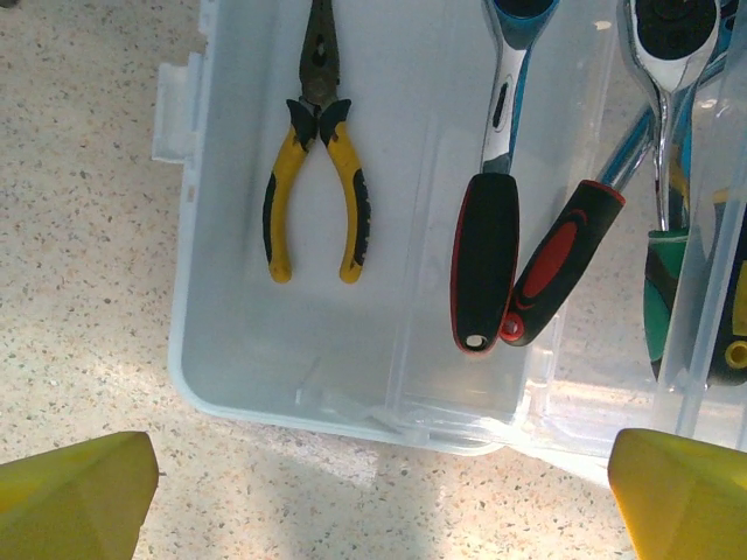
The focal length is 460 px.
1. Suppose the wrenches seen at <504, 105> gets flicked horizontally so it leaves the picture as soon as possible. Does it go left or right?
right
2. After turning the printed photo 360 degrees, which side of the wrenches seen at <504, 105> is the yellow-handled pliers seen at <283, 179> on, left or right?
left
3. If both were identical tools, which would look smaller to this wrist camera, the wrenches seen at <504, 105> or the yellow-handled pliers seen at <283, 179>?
the yellow-handled pliers
